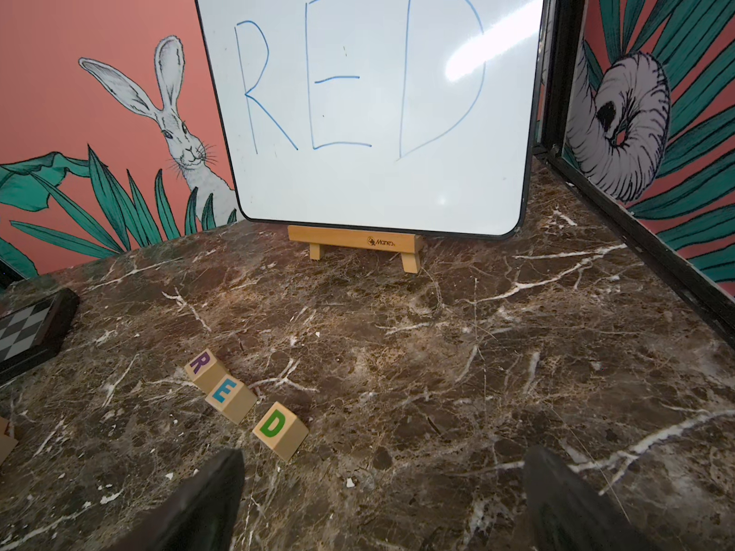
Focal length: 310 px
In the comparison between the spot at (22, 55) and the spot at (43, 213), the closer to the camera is the spot at (22, 55).
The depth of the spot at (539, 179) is 466 mm.
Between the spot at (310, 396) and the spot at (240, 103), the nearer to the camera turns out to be the spot at (310, 396).
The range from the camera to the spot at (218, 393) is 307 mm.
